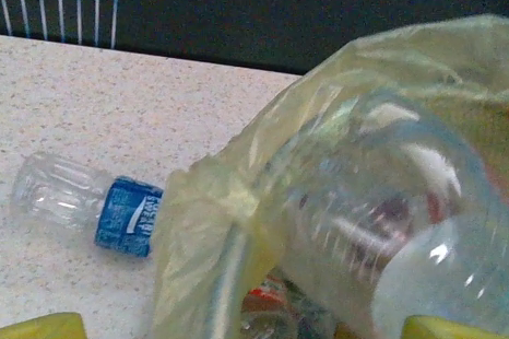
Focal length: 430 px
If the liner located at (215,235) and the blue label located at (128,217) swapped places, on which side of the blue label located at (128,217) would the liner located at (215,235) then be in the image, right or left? left
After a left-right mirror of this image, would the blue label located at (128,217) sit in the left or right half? right
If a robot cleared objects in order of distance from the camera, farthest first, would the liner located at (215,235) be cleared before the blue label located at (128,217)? no
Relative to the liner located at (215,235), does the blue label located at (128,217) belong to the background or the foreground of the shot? the background
